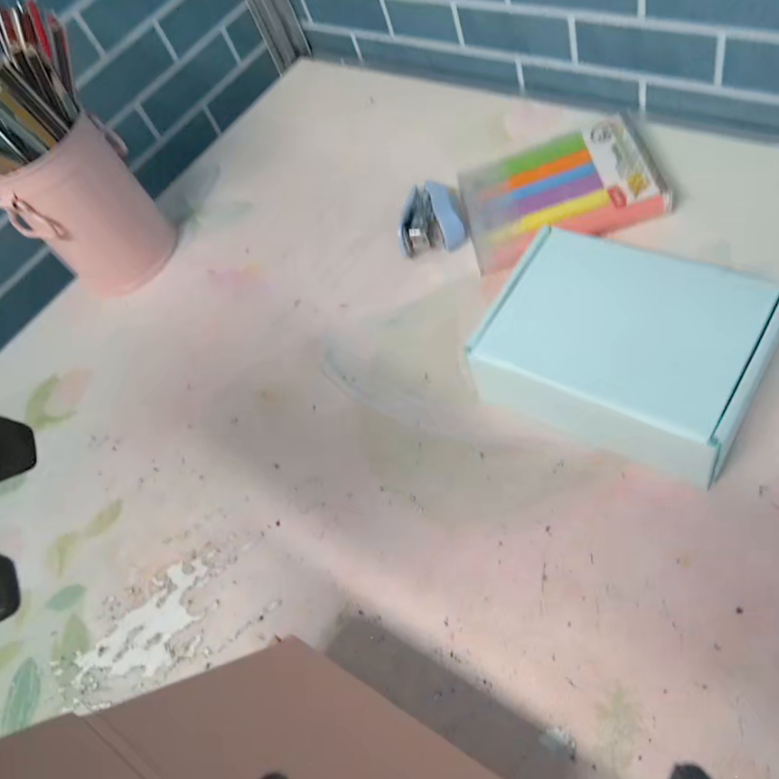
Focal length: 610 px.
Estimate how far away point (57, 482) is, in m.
0.451
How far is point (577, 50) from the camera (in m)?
0.522
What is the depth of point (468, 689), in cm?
31.0
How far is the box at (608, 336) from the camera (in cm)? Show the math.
Actual span ~ 15.2 cm
Opposite edges: (500, 296), (754, 391)
Apparent span = sqrt((754 - 500)**2 + (391 - 296)**2) = 271 px
Distance from the camera = focal length * actual span / apparent span = 610 * 15.2 / 271 = 34.2 cm
